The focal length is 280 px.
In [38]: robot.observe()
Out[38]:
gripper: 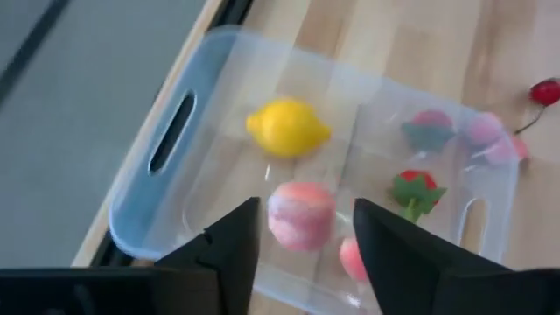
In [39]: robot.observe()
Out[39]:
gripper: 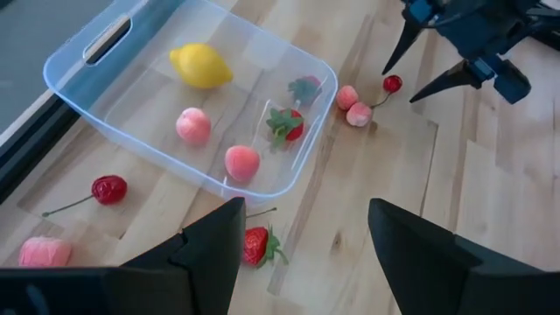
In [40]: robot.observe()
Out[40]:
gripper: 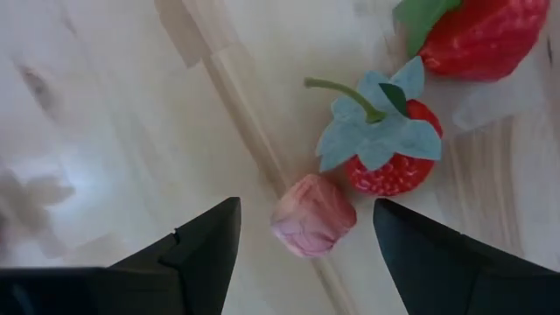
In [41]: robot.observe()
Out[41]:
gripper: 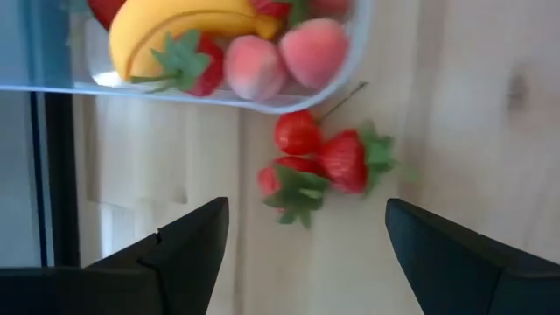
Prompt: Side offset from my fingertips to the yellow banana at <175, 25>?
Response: left by 6.4 centimeters

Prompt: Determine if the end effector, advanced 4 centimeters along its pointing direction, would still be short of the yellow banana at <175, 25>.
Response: yes

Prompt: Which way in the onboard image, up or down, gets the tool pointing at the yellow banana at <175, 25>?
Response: up

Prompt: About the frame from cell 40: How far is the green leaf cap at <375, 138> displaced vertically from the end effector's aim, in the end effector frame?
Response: up by 3.4 centimeters

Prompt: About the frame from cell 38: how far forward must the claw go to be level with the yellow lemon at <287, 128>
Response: 9.7 centimeters

